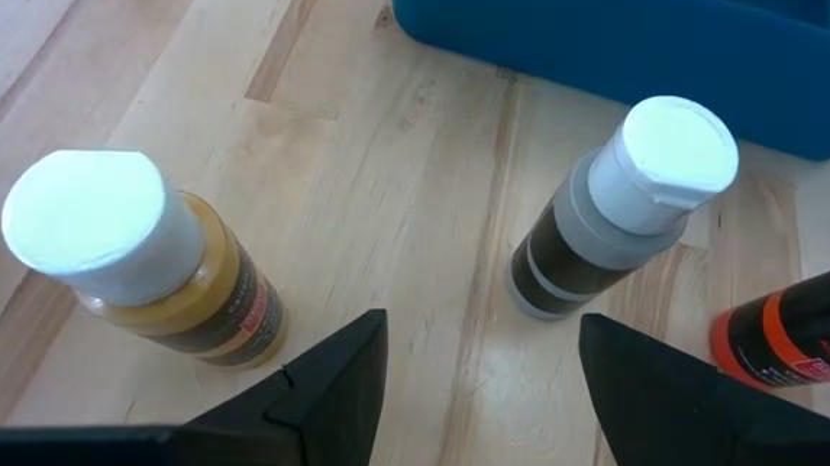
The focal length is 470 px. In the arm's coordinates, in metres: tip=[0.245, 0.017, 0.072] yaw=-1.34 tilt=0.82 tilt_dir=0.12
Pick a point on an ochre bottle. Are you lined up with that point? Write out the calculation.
Ochre bottle: at (128, 238)
Going straight down, the gripper lands at: (448, 388)
Gap right in the picture ≈ -0.069 m
Gap up in the picture ≈ 0.006 m
Picture right, in the arm's axes = (cos(yaw), sin(yaw)) = (cos(-1.34), sin(-1.34)) = (0.229, -0.973)
Picture up, in the arm's axes = (-sin(yaw), cos(yaw)) = (0.973, 0.229)
Move = gap right * picture right + gap up * picture up = -0.069 * (0.229, -0.973) + 0.006 * (0.973, 0.229) = (-0.010, 0.069) m
Target = tip + move = (0.245, 0.017) + (-0.010, 0.069) = (0.235, 0.086) m
Distance to move = sqrt((-0.010)^2 + 0.069^2) = 0.070 m
Lined up (within 0.02 m)? 0.070 >= 0.02, so no
